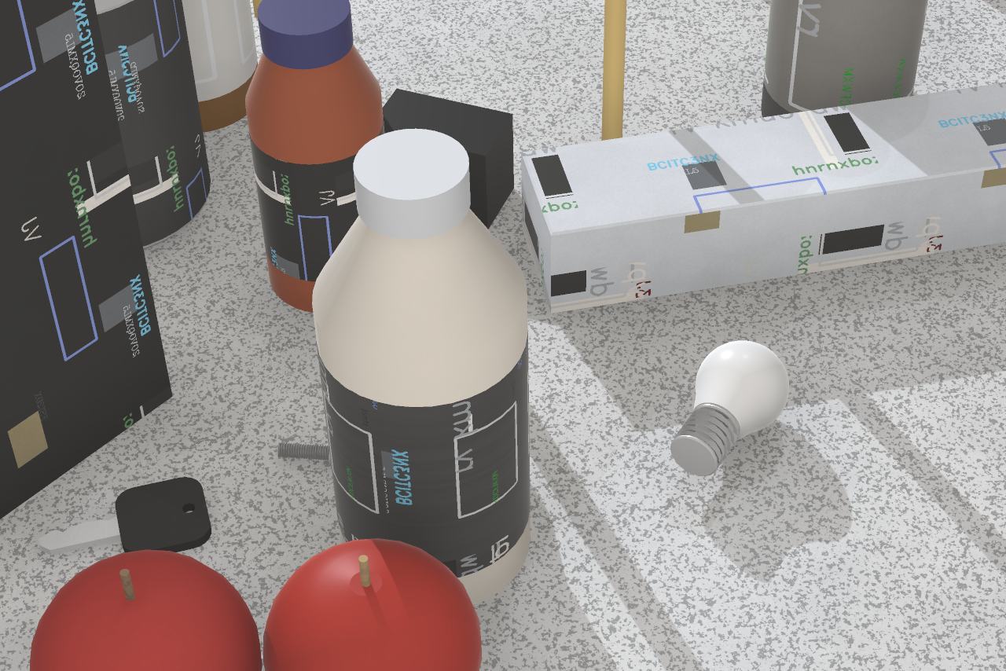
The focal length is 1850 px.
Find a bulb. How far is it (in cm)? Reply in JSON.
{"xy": [730, 404], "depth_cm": 58.7}
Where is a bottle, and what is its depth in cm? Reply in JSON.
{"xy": [427, 366], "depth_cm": 48.8}
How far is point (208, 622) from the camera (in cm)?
49.1
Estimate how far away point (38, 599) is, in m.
0.564
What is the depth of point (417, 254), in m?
0.481
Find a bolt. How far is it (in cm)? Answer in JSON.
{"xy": [303, 451], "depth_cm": 60.1}
